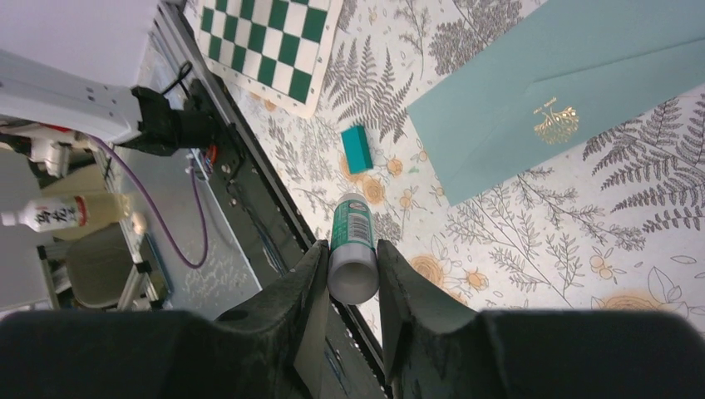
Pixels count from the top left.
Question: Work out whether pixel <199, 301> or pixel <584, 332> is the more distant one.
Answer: pixel <199, 301>

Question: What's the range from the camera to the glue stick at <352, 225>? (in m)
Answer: 0.145

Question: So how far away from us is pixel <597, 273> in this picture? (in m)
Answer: 0.273

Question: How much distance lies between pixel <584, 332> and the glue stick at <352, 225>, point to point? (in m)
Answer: 0.115

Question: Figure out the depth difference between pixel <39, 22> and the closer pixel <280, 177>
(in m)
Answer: 0.109

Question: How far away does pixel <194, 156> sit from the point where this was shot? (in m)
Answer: 0.654

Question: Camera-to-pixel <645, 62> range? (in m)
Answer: 0.242

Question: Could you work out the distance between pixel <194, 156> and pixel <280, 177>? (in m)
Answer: 0.244

